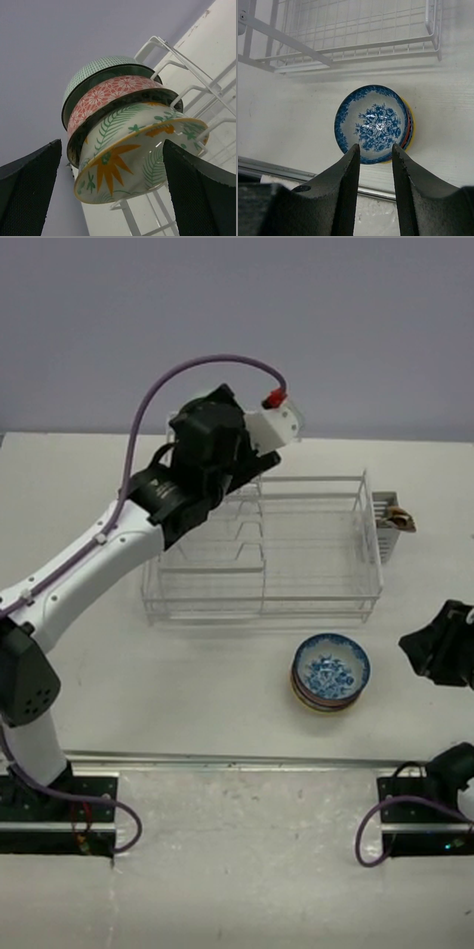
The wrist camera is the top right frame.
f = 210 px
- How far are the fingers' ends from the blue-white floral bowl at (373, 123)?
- approx 20.2 centimeters
